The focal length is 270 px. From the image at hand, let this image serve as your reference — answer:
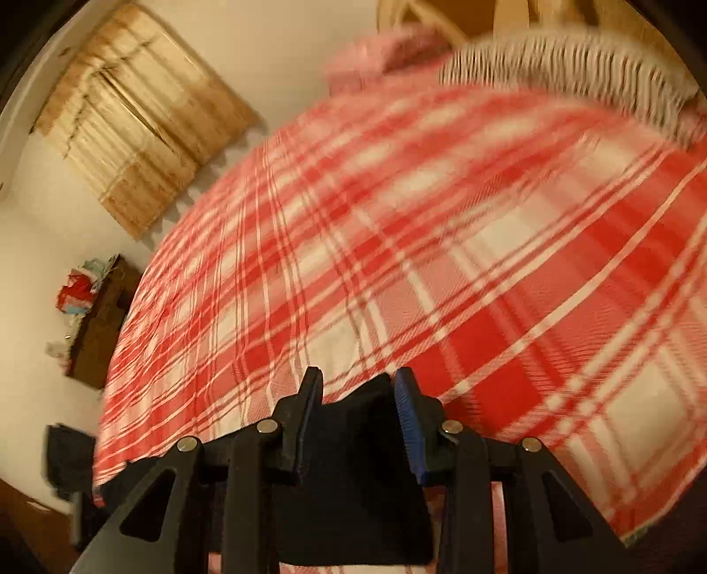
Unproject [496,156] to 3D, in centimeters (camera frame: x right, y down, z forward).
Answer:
(16.7, -17.6, 25.7)

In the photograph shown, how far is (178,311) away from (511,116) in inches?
29.98

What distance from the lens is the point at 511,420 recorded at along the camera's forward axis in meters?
0.113

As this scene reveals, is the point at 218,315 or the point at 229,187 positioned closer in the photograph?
the point at 218,315

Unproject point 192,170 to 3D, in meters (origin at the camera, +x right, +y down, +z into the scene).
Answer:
(-1.291, -1.058, 1.675)

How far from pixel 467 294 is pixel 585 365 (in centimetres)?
9.8

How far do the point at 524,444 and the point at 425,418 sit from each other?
3.7 cm

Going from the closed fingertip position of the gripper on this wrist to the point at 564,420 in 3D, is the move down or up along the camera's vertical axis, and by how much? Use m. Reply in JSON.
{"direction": "down", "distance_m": 0.021}

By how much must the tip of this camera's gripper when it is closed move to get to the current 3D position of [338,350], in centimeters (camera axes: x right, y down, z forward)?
(-1.5, 0.1, 8.9)

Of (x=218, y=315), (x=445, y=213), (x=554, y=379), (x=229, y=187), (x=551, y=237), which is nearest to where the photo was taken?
(x=554, y=379)

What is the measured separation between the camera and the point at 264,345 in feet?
0.976

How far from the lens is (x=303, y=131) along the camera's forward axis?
0.808 m

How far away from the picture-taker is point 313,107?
3.460 ft

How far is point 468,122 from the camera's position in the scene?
1.127ft

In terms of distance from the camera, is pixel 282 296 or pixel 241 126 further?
pixel 241 126

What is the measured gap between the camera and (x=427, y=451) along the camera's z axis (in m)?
0.074

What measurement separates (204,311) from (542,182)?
543 mm

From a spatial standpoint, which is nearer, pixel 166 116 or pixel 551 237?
pixel 551 237

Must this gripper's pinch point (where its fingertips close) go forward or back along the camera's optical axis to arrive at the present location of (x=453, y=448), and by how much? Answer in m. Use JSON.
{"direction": "back", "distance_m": 0.056}

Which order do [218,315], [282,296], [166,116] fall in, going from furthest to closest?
[166,116] → [218,315] → [282,296]

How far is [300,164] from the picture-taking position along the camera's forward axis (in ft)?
1.947

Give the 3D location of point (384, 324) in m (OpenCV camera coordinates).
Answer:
(0.022, 0.016, 0.209)

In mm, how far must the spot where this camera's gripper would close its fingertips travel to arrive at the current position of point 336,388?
77

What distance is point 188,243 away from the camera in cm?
81.2

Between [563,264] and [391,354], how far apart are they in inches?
5.51

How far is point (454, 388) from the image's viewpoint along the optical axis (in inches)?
5.80

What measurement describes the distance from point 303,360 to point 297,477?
17.0 cm
